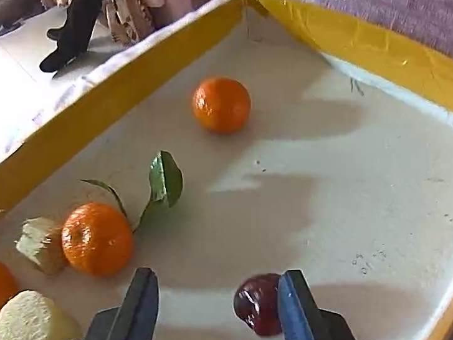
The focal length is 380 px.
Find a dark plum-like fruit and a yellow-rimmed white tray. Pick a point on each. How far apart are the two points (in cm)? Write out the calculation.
Dark plum-like fruit: pixel (253, 305), depth ≈ 15.8 cm
Yellow-rimmed white tray: pixel (371, 173), depth ≈ 20.0 cm
Offset across the image ≈ 9.1 cm
Depth offset = 20.0 - 15.8 = 4.2 cm
Total distance = √(offset across the image² + depth offset²) = √(9.1² + 4.2²) = 10.0 cm
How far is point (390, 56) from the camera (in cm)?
21.9
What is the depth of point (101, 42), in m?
1.861
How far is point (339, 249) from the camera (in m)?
0.177
